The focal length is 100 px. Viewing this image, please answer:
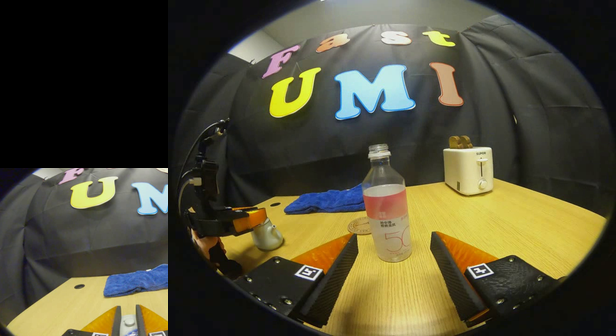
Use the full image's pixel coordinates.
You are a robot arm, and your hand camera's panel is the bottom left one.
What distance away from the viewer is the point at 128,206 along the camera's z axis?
1.673 ft

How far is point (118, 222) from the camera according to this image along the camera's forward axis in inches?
21.22

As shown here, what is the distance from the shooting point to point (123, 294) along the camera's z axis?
1.030 ft

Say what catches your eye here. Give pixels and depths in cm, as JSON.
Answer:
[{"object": "folded blue towel", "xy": [144, 279], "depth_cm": 32.2}, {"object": "table", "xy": [67, 310], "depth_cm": 29.5}]

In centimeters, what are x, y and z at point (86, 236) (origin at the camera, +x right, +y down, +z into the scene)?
(0.8, -10.8, 61.5)

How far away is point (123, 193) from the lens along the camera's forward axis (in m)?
0.518

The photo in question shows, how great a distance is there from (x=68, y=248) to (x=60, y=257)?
0.319 feet

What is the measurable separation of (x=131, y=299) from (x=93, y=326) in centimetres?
27.6

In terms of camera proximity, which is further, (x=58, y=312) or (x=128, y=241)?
(x=128, y=241)

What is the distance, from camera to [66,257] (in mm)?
681

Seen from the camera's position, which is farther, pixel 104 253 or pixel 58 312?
pixel 104 253

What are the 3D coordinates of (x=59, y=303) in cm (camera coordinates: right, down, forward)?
(-12.5, 22.7, 36.3)

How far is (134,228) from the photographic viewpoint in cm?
50.7

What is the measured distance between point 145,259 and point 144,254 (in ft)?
0.123

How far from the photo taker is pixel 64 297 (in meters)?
0.415

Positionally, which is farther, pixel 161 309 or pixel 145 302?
pixel 145 302

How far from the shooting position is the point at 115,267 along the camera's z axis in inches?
22.70

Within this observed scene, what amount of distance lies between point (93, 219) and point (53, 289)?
671 mm
